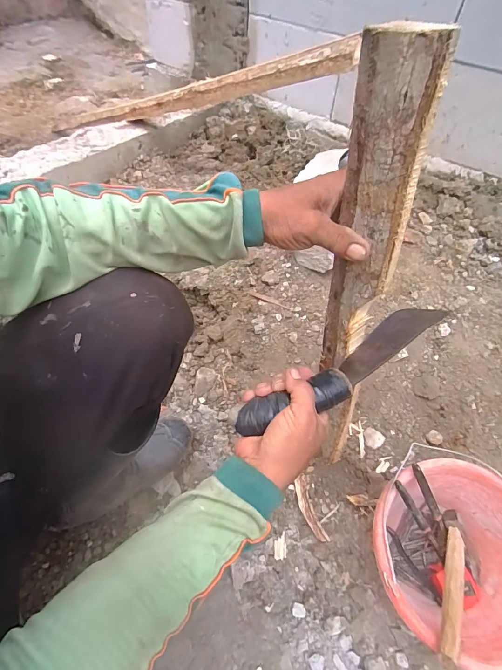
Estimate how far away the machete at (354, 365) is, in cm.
42.7
